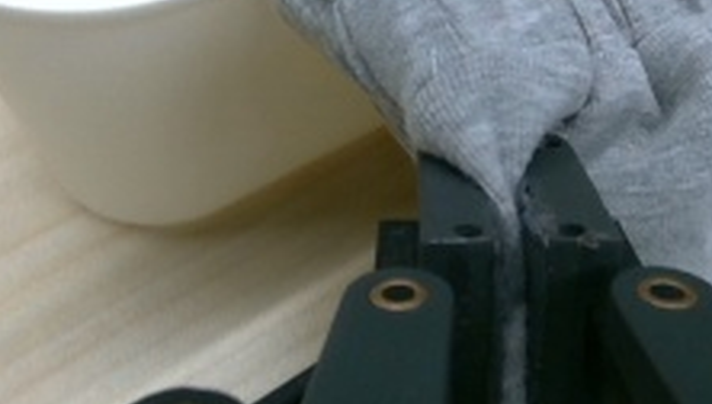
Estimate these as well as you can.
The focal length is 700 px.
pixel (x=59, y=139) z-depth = 0.168 metres
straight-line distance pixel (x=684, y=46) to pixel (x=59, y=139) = 0.136 metres
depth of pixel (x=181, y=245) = 0.208 metres
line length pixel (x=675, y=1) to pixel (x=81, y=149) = 0.133 metres
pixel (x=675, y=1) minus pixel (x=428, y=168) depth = 0.024 metres
